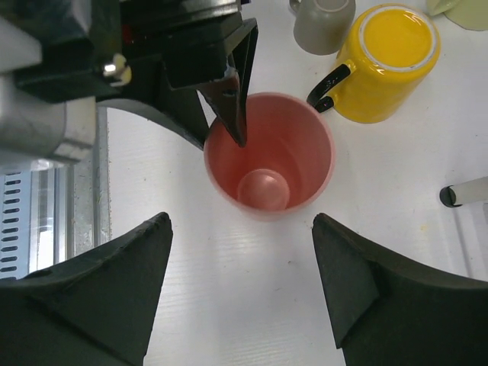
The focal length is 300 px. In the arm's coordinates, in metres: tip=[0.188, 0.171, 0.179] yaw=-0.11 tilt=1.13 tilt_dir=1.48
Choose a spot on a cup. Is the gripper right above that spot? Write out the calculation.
Cup: pixel (271, 177)
Where the gripper would land: (249, 240)
Gap right in the picture ≈ 0.024 m
Gap up in the picture ≈ 0.067 m
Picture right, in the arm's axes = (cos(yaw), sin(yaw)) = (cos(-0.11), sin(-0.11)) = (0.994, -0.110)
Picture up, in the arm's axes = (-sin(yaw), cos(yaw)) = (0.110, 0.994)
Move = gap right * picture right + gap up * picture up = 0.024 * (0.994, -0.110) + 0.067 * (0.110, 0.994) = (0.031, 0.064) m
Target = tip + move = (0.188, 0.171) + (0.031, 0.064) = (0.219, 0.235) m
Length of the move = sqrt(0.031^2 + 0.064^2) = 0.071 m
Lined up (within 0.02 m)? 0.071 >= 0.02, so no
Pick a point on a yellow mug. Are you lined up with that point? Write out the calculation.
Yellow mug: pixel (390, 49)
Where the gripper would land: (249, 240)
Gap right in the picture ≈ 0.128 m
Gap up in the picture ≈ 0.164 m
Picture right, in the arm's axes = (cos(yaw), sin(yaw)) = (cos(-0.11), sin(-0.11)) = (0.994, -0.110)
Picture up, in the arm's axes = (-sin(yaw), cos(yaw)) = (0.110, 0.994)
Move = gap right * picture right + gap up * picture up = 0.128 * (0.994, -0.110) + 0.164 * (0.110, 0.994) = (0.145, 0.149) m
Target = tip + move = (0.188, 0.171) + (0.145, 0.149) = (0.333, 0.320) m
Length of the move = sqrt(0.145^2 + 0.149^2) = 0.208 m
Lined up (within 0.02 m)? 0.208 >= 0.02, so no
